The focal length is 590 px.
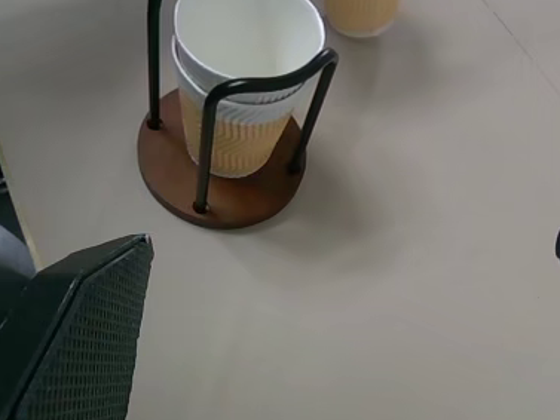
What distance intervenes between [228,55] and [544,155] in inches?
10.52

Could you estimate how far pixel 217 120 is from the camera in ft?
0.955

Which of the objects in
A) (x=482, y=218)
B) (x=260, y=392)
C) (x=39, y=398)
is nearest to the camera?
(x=39, y=398)

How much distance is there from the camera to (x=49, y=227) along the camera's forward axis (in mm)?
336

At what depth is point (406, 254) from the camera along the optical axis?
0.373 meters

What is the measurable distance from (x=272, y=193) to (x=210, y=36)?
0.113m

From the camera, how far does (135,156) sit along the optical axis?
36.6 centimetres

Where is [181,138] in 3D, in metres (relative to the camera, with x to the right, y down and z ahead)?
(-0.061, -0.045, 0.367)

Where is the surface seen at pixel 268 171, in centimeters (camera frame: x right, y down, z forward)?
(-0.7, -2.5, 37.0)

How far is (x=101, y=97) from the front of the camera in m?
0.379

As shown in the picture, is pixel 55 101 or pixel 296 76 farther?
pixel 55 101

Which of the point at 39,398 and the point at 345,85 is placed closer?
the point at 39,398

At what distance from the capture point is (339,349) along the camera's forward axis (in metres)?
0.338

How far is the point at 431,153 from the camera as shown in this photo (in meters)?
0.411

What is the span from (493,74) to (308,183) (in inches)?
7.56

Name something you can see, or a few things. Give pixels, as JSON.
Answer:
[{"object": "wire cup holder", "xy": [229, 119]}]

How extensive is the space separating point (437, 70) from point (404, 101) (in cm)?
4.6

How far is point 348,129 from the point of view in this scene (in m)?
0.406
